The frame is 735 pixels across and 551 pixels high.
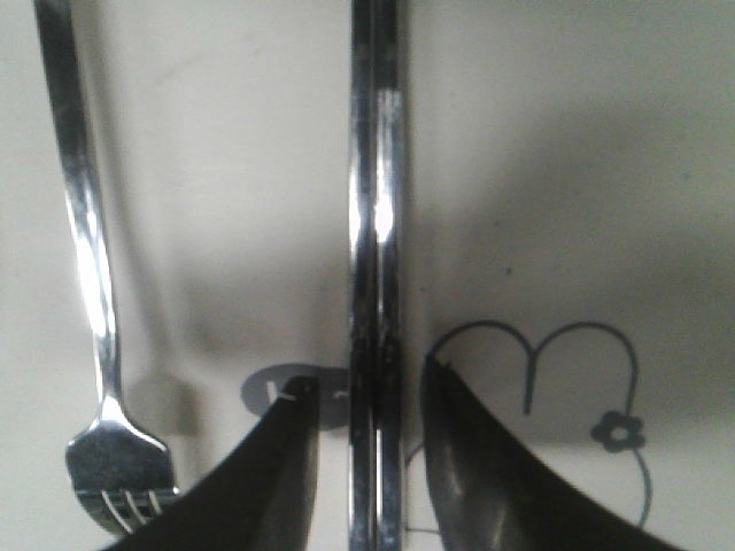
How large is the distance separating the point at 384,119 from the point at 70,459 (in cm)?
9.9

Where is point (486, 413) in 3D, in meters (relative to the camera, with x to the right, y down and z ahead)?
(0.020, 0.025, 0.094)

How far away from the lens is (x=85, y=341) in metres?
0.130

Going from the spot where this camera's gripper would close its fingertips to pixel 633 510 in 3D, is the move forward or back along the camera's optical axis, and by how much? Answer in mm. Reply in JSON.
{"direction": "forward", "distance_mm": 20}

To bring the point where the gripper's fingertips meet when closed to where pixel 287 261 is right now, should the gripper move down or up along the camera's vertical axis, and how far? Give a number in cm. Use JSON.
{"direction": "up", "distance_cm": 3.2}

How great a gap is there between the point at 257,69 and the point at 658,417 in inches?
4.53

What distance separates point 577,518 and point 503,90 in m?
0.077

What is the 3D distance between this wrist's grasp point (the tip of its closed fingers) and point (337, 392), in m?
0.018

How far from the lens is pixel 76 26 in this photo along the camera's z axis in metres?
0.110

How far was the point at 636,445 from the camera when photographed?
0.431ft

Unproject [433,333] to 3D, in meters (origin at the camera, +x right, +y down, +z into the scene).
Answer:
(0.015, 0.016, 0.126)

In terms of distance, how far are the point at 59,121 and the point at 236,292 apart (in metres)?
0.049

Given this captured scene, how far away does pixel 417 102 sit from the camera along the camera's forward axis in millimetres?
111

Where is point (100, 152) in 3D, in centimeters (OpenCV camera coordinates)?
(-5.4, -2.3, 11.7)

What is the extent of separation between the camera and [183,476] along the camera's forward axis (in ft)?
0.461

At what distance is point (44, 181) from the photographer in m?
0.120

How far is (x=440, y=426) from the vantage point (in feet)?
0.321

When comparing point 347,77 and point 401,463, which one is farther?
point 401,463

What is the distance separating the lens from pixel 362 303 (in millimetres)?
123

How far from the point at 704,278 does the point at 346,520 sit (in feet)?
0.327

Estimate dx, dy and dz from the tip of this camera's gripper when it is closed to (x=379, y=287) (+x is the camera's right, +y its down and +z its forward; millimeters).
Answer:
(0, -26, 6)

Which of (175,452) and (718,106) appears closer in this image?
(718,106)

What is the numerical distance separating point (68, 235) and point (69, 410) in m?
0.043

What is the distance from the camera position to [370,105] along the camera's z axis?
11.1cm
